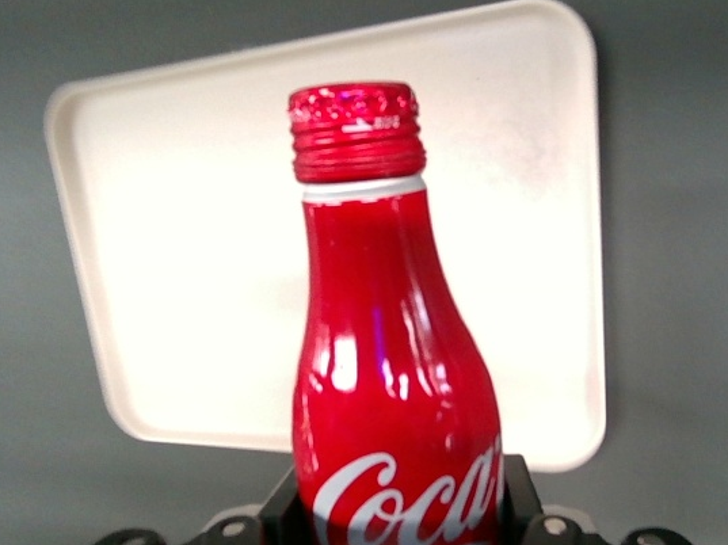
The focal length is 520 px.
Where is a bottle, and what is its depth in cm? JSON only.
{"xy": [397, 433], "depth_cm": 10.6}
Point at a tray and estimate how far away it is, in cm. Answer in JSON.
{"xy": [171, 156], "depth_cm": 36.0}
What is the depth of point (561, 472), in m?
0.33
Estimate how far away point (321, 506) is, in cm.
11.4
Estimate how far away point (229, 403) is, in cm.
38.9
